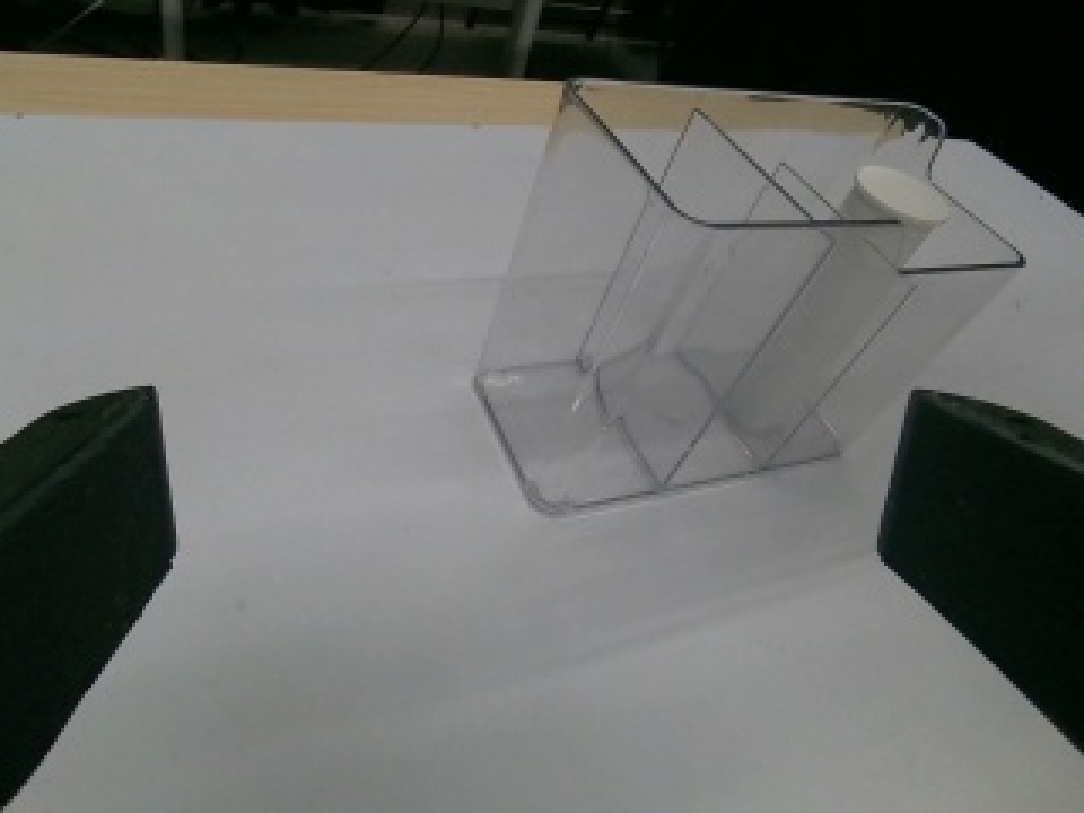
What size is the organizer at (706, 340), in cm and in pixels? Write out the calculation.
True size ≈ 13.4 cm
Opposite edges: (502, 291), (962, 325)
Size in the image = √((962 − 502)² + (325 − 291)²) = 461 px
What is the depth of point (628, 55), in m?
2.142
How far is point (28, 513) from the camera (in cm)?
6.3
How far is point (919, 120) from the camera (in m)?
0.222
